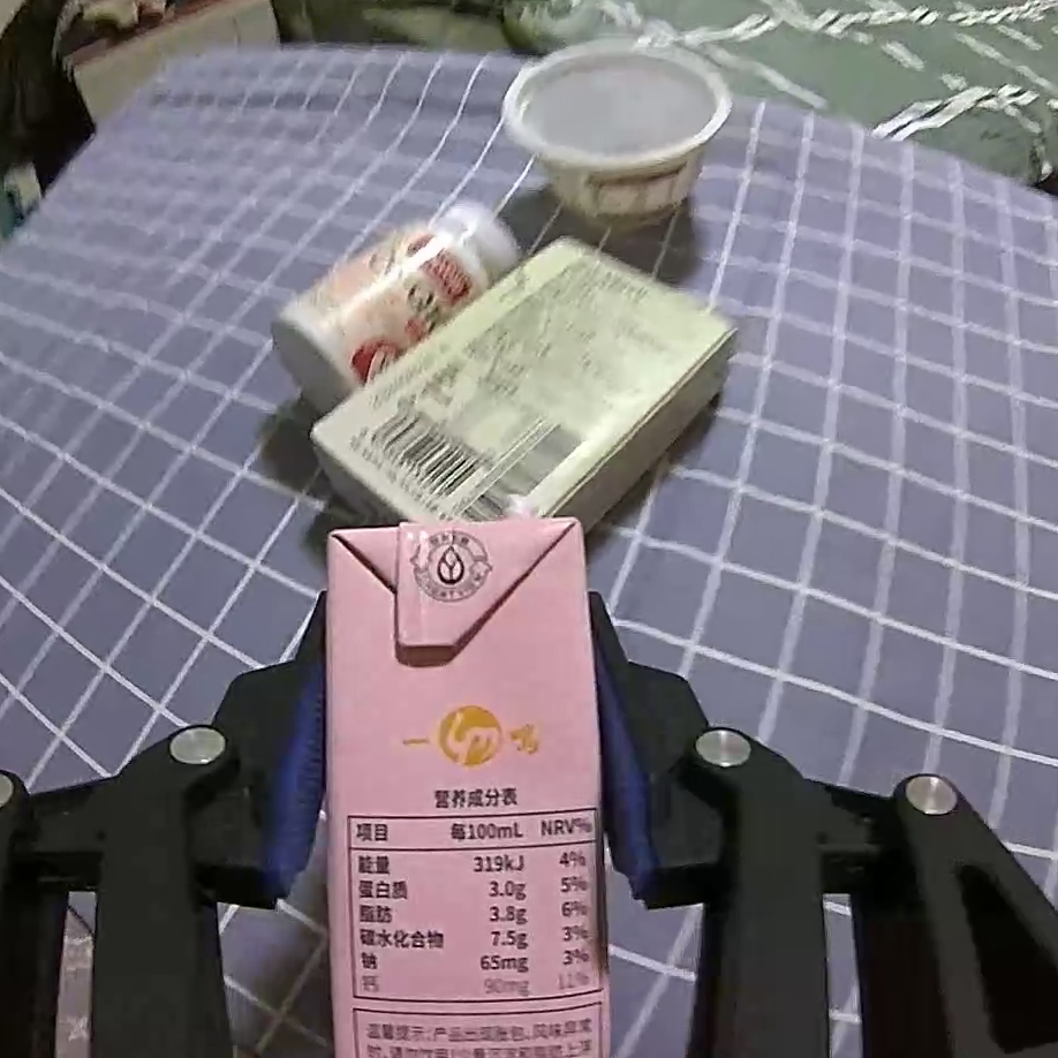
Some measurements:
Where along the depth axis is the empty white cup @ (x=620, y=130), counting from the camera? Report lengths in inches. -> Close to 12.0 in.
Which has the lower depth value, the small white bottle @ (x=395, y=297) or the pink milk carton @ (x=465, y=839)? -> Should be the pink milk carton.
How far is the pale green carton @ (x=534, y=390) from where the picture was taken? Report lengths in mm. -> It's about 207 mm away.
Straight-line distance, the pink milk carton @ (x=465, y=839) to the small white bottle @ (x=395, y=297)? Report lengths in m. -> Around 0.171 m.
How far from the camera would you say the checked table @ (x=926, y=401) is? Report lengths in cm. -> Roughly 21.9 cm from the viewpoint.
